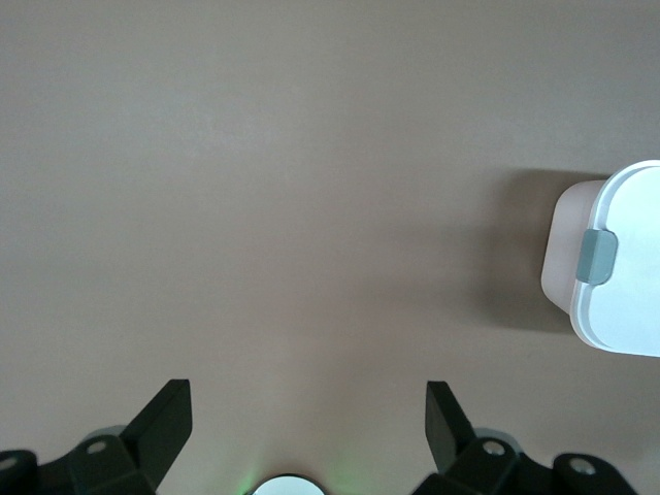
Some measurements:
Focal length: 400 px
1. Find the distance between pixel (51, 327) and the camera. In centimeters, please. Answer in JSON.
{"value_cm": 64.9}
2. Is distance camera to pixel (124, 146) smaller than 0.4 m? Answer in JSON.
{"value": false}
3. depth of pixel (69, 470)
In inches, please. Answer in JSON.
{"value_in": 3.9}
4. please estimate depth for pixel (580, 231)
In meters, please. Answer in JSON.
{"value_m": 0.511}
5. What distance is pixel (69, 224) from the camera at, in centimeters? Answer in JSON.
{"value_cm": 61.7}
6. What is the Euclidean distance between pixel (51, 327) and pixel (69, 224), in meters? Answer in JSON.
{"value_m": 0.178}
